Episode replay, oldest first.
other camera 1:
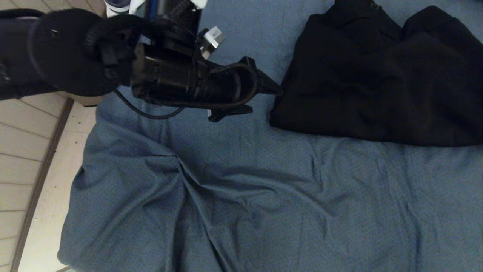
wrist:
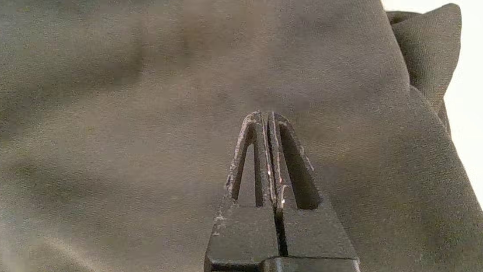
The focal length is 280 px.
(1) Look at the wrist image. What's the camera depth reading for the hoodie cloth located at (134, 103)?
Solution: The distance between the lens and the hoodie cloth located at (134, 103) is 14.5 centimetres.
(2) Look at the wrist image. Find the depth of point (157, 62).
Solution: Point (157, 62) sits 14.6 centimetres from the camera.
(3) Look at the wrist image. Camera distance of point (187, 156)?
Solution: The scene depth at point (187, 156) is 14.9 centimetres.
